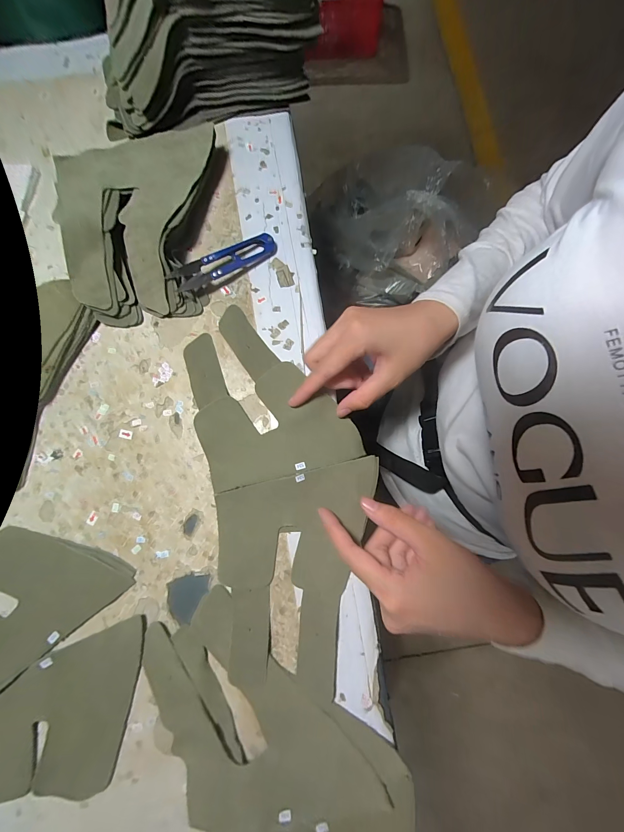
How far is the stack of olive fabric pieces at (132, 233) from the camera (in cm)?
29.1
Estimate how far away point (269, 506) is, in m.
0.264
